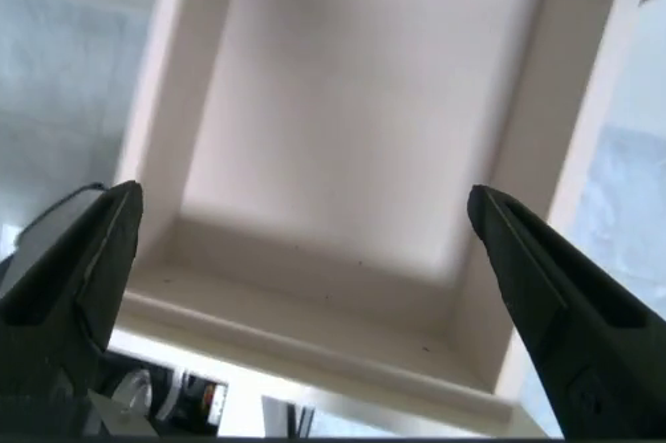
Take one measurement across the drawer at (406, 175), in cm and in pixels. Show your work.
Physical span ≈ 35.8 cm
Endpoints: (133, 108), (569, 215)
Span in the image = √((569 − 133)² + (215 − 108)²) = 449 px
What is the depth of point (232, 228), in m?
0.493
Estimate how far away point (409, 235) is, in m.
0.468
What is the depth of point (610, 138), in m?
0.744
